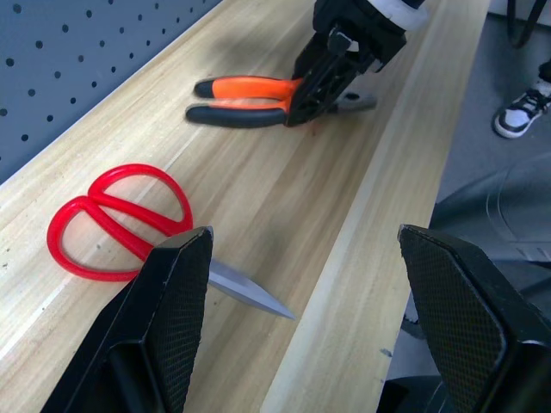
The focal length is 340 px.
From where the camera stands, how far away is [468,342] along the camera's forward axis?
6.8cm

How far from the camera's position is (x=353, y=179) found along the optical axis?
24.9cm

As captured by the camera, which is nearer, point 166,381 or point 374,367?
point 166,381

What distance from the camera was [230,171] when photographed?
0.838ft

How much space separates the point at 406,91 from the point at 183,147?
202 mm

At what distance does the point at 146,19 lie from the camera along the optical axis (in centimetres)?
31.6

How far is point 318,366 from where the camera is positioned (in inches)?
7.09

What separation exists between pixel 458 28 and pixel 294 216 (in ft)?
1.011

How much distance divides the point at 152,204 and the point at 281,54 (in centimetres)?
20.1

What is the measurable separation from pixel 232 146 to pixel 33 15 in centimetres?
16.0

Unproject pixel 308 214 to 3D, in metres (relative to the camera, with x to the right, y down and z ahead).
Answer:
(0.024, 0.004, 0.233)

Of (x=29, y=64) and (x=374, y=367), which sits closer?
(x=374, y=367)

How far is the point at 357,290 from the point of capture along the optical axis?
0.663ft

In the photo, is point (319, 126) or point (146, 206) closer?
point (146, 206)

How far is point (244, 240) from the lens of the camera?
224 mm

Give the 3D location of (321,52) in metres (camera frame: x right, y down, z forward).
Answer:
(0.036, -0.118, 0.253)

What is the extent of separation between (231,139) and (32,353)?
0.189 meters

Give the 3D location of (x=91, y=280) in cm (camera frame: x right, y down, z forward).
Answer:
(-11.2, 4.5, 20.9)

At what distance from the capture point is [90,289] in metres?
0.206

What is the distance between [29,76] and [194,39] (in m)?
0.164

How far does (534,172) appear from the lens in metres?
0.320

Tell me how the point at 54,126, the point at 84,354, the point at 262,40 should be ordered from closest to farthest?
the point at 84,354 → the point at 54,126 → the point at 262,40

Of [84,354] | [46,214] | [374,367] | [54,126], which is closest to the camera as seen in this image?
[84,354]
